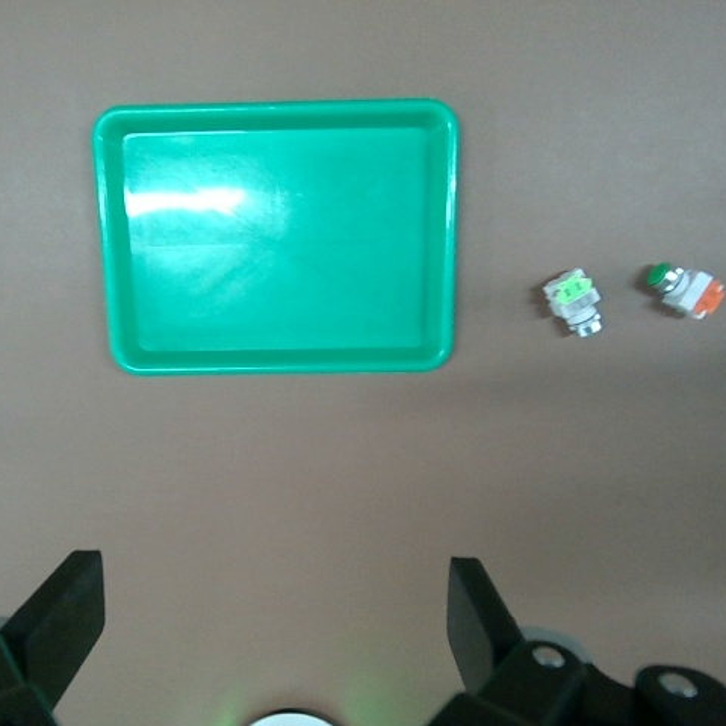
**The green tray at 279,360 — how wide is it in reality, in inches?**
13.2 inches wide.

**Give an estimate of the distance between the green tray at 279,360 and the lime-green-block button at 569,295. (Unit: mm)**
I'd say 288 millimetres.

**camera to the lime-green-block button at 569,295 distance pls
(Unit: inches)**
Around 22.1 inches.

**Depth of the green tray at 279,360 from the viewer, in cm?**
Somewhere near 58.8 centimetres.

